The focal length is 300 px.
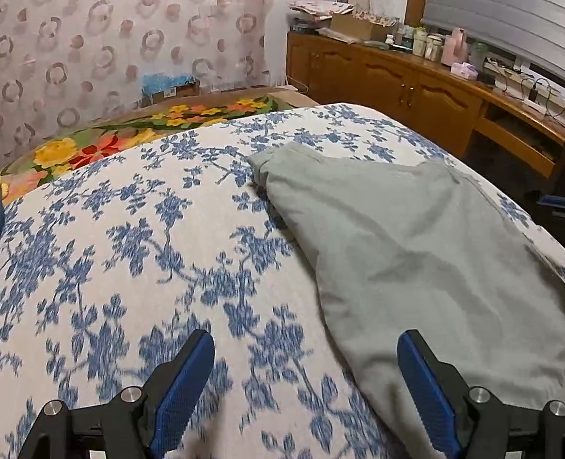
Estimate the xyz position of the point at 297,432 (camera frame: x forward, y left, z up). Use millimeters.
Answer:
(115, -6, -92)

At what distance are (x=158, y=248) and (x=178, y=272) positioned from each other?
29 mm

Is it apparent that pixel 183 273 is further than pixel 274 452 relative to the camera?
Yes

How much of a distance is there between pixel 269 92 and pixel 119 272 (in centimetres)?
135.5

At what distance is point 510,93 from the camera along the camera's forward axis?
42.08 inches

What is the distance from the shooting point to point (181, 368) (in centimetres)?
8.5

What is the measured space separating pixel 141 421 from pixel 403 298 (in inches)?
5.89

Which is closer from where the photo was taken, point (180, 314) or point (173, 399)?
point (173, 399)

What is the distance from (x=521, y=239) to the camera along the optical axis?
216 millimetres

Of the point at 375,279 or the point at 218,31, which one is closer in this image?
the point at 375,279

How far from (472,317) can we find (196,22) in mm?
2060

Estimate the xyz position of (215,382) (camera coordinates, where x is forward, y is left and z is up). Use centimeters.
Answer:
(13.2, 3.5, -7.5)

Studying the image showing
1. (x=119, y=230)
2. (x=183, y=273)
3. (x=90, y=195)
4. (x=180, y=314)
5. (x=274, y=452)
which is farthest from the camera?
(x=90, y=195)

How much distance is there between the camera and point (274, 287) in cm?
17.7

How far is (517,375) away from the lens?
0.121m

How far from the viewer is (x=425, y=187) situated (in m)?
0.250

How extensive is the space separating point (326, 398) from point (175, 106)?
4.346ft

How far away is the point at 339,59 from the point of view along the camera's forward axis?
61.97 inches

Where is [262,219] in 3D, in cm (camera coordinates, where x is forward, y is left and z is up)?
(22.2, 1.5, 0.7)

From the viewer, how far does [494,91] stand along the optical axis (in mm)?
998

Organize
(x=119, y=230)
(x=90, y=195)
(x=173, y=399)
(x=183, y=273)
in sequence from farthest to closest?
(x=90, y=195) → (x=119, y=230) → (x=183, y=273) → (x=173, y=399)

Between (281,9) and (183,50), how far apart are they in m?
0.742

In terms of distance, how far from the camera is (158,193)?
243mm
